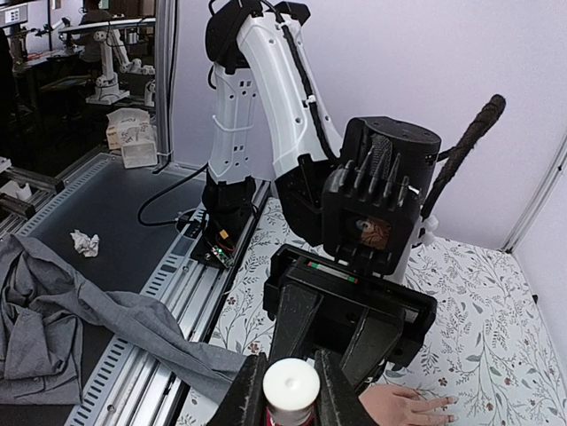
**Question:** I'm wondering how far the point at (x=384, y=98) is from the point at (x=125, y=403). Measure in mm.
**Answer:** Best guess: 724 mm.

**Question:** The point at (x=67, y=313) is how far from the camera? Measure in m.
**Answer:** About 0.365 m from the camera.

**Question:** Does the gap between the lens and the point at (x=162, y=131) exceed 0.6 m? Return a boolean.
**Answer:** true

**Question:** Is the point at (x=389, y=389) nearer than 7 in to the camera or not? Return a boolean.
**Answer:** false

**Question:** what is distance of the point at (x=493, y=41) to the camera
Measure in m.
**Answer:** Estimated at 0.467 m.

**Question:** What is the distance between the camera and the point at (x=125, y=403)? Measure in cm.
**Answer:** It's 30.5 cm away.

